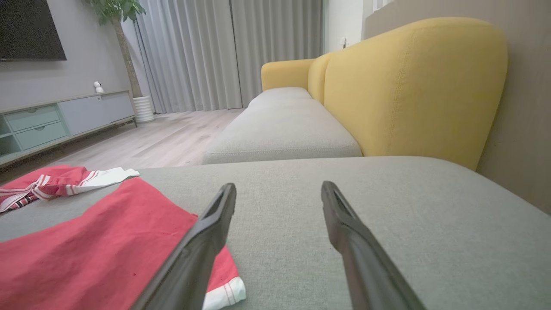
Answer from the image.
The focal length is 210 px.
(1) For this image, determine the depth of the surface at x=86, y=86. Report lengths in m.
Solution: 2.6 m
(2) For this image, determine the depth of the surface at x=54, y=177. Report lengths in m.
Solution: 0.4 m
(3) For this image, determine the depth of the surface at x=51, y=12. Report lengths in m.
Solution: 2.1 m
